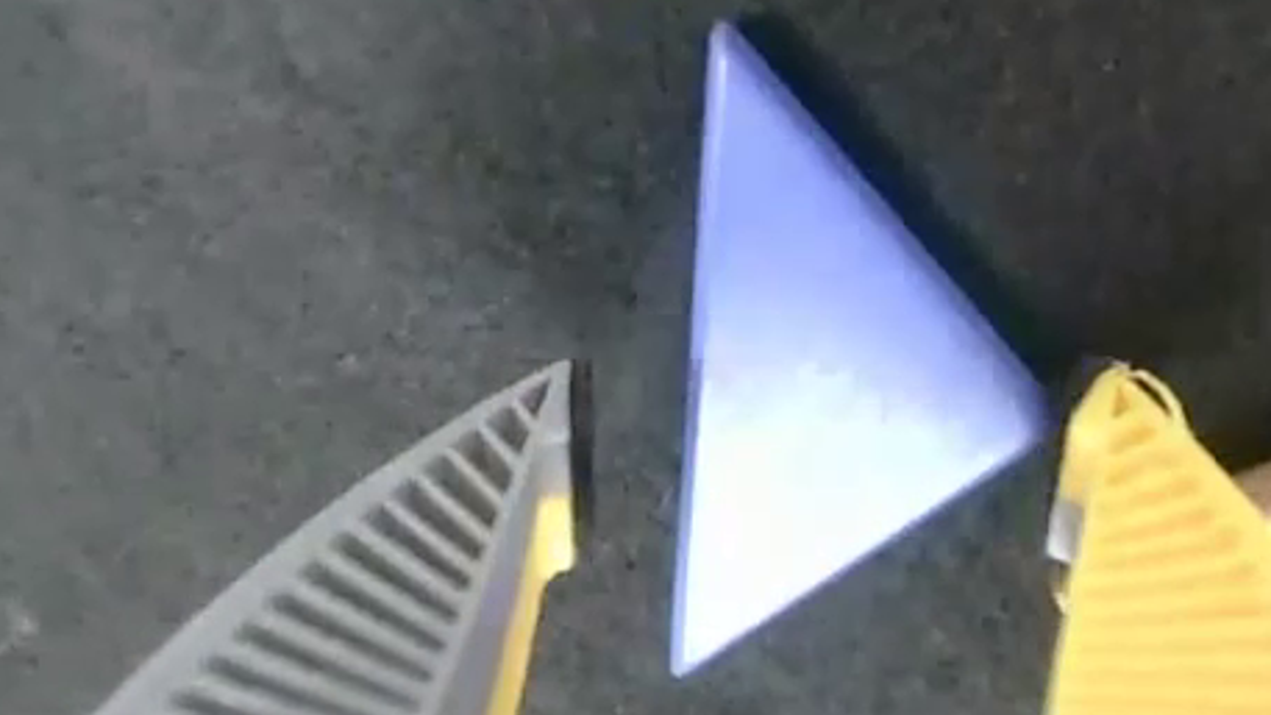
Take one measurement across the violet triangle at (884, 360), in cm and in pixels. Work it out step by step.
Physical size ≈ 3.1 cm
Endpoints: (690, 348), (1031, 370)
Size in the image = sqrt((1031 - 690)^2 + (370 - 348)^2) = 342 px
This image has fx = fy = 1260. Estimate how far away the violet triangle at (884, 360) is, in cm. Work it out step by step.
Depth = focal length * physical size / size in the image = 1260 * 3.1 / 342 = 11.4 cm
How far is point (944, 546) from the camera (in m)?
0.12
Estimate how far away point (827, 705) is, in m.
0.13
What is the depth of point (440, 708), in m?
0.09
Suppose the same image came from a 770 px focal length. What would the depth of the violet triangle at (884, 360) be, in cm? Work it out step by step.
Depth = focal length * physical size / size in the image = 770 * 3.1 / 342 = 7.0 cm
